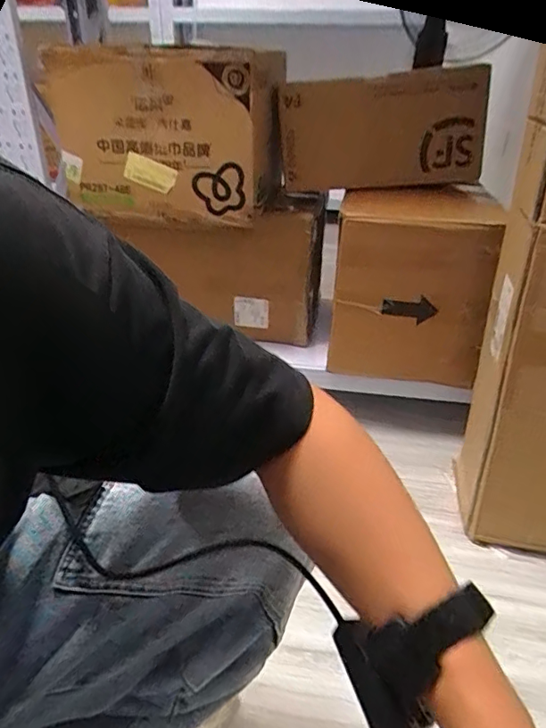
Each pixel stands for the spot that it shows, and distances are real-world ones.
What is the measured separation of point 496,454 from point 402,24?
1986 mm

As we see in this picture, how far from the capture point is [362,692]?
0.307 metres

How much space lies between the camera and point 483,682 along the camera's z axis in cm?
24.8

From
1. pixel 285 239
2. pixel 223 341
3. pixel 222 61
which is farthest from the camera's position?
pixel 285 239

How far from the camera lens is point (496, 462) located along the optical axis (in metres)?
0.859

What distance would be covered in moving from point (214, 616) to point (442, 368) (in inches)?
30.05

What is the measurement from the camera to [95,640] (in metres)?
0.388

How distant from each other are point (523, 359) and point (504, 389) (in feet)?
0.183

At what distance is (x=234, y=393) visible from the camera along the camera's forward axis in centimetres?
28.9

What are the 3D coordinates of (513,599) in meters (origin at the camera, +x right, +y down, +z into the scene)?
(0.375, 0.368, 0.792)

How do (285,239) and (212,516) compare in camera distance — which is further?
(285,239)

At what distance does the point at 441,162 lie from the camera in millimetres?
1065

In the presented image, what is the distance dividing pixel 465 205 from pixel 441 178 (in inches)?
5.77

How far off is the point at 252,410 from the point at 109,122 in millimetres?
851

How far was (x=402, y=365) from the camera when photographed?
1068 mm

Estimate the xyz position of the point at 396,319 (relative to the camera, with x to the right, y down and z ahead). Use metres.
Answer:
(0.245, -0.088, 1.007)

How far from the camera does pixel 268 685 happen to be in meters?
0.681

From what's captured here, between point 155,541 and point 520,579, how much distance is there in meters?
0.686

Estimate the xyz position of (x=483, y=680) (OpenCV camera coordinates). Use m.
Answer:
(0.104, 0.156, 0.250)

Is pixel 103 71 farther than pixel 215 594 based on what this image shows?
Yes

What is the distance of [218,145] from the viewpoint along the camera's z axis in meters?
0.928

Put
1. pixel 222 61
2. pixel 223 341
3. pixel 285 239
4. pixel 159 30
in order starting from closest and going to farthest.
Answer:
pixel 223 341 < pixel 222 61 < pixel 285 239 < pixel 159 30

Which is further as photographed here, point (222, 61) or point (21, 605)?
point (222, 61)
